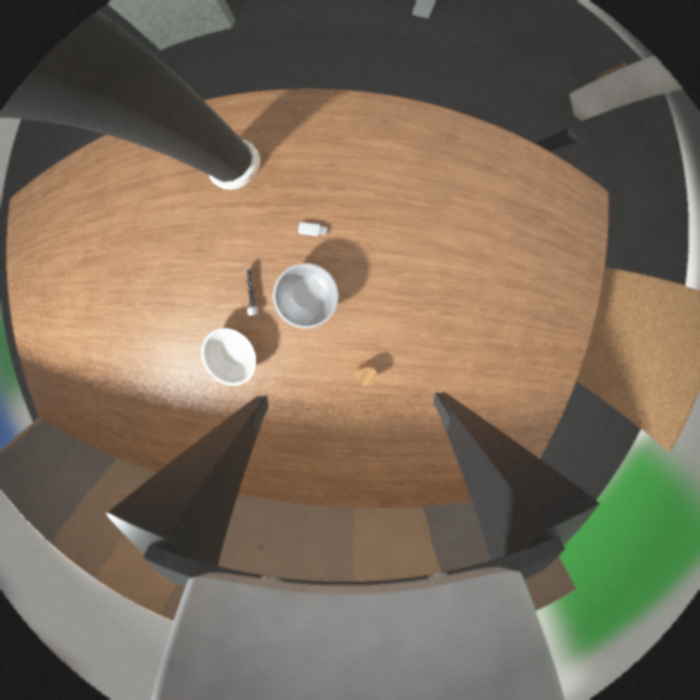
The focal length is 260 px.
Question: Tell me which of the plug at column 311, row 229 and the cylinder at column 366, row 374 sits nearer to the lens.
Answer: The plug

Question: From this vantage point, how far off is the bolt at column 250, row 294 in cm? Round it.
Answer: About 41 centimetres

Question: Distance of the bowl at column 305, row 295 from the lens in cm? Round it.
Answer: About 42 centimetres

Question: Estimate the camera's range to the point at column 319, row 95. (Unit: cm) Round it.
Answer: About 30 centimetres

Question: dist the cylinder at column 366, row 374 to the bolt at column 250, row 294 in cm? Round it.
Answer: About 24 centimetres

